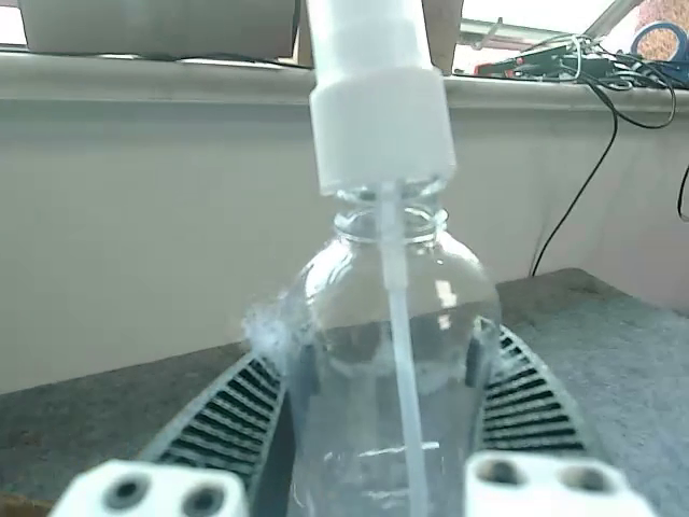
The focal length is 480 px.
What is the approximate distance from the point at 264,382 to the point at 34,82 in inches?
12.13

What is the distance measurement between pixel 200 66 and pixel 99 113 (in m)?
0.084

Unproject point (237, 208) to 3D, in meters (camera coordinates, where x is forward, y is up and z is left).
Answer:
(0.443, 0.044, 0.098)

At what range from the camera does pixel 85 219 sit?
1.266ft

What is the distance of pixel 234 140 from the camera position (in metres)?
0.421

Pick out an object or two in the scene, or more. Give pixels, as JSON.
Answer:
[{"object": "clear bottle", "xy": [383, 312]}]

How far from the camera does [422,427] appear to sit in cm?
10.0

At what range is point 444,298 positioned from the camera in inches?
3.75

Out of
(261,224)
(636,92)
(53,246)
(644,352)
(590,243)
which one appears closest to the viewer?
(53,246)

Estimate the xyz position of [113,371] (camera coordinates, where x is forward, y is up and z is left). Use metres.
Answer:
(0.447, -0.105, 0.211)

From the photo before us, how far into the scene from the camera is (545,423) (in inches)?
3.34

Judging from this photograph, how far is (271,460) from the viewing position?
0.094 metres

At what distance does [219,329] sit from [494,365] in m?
0.408

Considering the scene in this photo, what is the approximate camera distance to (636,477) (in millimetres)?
362

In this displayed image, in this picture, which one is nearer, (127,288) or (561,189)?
(127,288)

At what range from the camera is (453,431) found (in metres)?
0.099

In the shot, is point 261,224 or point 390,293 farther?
point 261,224

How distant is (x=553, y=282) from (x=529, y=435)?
694 millimetres
